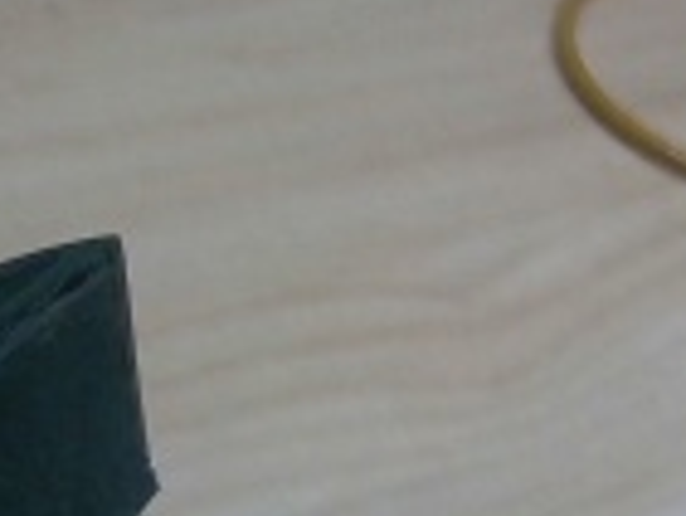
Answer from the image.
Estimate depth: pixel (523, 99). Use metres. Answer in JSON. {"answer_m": 0.262}
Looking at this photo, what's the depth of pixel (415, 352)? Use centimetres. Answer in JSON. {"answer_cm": 19.7}
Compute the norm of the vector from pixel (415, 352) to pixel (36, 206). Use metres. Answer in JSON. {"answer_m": 0.094}
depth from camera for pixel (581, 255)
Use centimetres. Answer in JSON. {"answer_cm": 21.4}
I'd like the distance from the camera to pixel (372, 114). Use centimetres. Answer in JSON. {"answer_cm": 26.1}
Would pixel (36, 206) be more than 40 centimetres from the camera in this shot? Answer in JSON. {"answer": false}
